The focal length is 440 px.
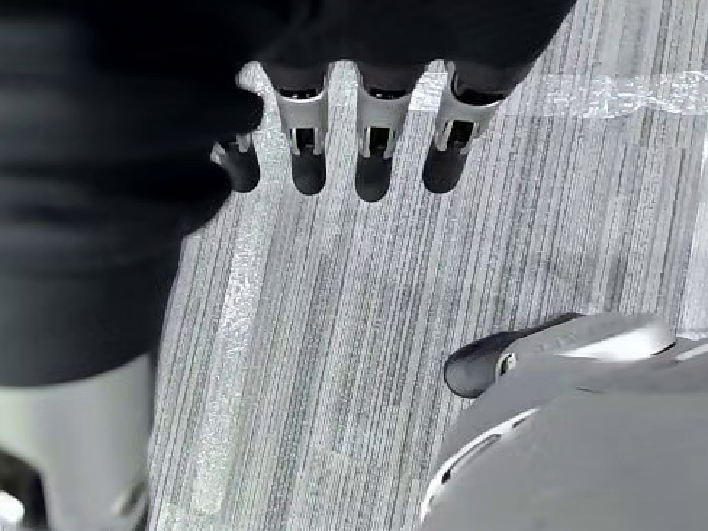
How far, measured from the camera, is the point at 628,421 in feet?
0.59

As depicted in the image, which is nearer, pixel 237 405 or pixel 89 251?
pixel 89 251

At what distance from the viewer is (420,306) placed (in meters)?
0.57

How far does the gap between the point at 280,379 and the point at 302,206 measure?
0.24 m

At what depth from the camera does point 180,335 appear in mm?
622

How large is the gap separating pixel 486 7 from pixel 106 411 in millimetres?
89

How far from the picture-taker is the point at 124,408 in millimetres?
58

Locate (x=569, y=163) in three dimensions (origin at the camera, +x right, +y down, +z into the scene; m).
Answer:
(0.263, -0.126, 0.572)

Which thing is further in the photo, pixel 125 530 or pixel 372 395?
pixel 372 395

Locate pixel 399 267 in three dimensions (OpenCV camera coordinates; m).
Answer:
(0.059, 0.003, 0.583)

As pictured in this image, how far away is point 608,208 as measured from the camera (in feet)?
1.84

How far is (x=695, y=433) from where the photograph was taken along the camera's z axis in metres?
0.16

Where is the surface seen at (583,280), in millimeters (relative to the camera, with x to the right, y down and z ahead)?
(272, 18, 556)

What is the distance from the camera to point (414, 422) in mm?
562

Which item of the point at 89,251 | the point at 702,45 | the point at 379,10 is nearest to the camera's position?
the point at 89,251

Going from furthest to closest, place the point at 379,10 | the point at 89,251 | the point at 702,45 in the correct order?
1. the point at 702,45
2. the point at 379,10
3. the point at 89,251

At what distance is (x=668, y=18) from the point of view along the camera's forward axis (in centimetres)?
57.4

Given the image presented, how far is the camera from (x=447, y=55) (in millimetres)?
93

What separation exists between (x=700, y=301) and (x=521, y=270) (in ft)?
0.62

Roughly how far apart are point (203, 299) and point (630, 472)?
55.9 centimetres

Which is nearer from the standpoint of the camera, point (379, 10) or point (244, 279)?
point (379, 10)

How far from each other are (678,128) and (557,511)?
56.3 cm
